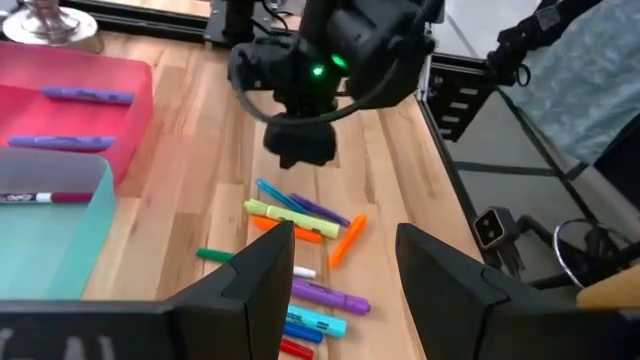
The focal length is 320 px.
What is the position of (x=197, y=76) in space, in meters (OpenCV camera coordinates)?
(-0.220, -0.188, 0.571)

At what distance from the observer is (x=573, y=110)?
6.543 feet

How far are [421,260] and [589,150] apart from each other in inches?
95.18

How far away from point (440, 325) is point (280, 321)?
4.0 cm

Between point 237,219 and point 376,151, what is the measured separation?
0.254m

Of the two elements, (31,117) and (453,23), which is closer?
(31,117)

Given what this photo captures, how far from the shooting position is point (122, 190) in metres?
0.400

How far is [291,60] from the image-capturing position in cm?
30.0

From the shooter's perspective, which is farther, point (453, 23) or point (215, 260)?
point (453, 23)

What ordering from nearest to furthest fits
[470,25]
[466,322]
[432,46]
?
[466,322] < [432,46] < [470,25]

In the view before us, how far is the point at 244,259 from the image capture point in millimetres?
76

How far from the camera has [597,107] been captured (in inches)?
73.25

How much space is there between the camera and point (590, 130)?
1.903 meters

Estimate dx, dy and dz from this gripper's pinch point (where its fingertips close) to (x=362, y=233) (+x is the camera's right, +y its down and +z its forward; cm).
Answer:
(4.3, 4.8, 31.9)

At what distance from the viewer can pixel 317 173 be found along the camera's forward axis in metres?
0.481

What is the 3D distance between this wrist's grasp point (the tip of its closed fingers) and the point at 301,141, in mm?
187

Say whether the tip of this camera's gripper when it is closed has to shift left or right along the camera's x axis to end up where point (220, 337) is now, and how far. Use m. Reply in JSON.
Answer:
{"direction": "left", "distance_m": 0.024}

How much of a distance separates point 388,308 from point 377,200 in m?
0.154

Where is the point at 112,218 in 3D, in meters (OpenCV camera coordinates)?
(-0.241, 0.041, 0.370)

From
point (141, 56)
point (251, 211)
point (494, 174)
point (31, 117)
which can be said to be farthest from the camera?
point (494, 174)

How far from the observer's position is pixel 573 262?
139.6 centimetres

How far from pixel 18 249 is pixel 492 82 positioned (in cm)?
88.3

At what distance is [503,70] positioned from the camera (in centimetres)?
74.2

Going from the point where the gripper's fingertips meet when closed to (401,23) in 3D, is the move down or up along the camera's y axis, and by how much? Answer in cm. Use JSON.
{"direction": "up", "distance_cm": 12.5}

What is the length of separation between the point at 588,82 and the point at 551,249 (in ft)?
3.575

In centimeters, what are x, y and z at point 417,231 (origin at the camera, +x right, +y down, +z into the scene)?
(2.9, 1.5, 9.9)

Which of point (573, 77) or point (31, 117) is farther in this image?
point (573, 77)
